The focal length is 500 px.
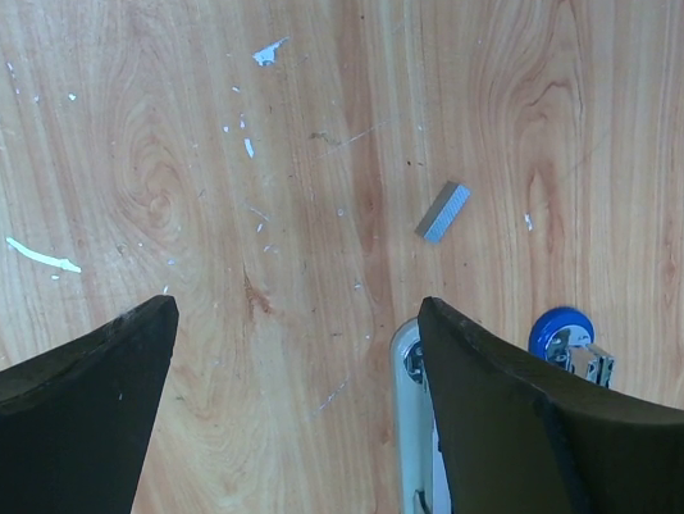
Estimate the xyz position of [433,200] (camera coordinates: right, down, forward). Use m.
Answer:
(0.047, -0.029, 0.256)

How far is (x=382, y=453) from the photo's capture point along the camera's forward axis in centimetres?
29.1

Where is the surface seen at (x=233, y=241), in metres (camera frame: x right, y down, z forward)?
(-0.052, -0.007, 0.239)

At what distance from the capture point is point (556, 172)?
26.7cm

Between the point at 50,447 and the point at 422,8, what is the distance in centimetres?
22.7

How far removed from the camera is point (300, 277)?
0.252 m

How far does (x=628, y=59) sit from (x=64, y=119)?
276 millimetres

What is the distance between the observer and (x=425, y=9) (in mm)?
230

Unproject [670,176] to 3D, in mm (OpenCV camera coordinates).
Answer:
(183, -45, 283)

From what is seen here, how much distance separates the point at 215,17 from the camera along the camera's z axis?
212 millimetres

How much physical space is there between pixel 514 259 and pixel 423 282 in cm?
5.3

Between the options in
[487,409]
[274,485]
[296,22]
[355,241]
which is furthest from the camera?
[274,485]

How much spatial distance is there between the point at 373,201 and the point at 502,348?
152 millimetres

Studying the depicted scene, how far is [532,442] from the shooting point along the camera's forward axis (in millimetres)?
76

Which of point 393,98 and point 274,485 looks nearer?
point 393,98

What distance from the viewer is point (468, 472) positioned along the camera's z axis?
0.349 feet

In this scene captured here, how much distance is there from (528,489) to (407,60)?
0.203 metres

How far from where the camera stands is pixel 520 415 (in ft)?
0.263

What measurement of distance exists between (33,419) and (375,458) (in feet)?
0.803

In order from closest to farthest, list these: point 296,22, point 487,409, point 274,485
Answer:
point 487,409 < point 296,22 < point 274,485

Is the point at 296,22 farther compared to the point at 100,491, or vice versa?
the point at 296,22

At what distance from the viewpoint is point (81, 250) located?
0.737 ft

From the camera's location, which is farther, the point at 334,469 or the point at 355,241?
the point at 334,469
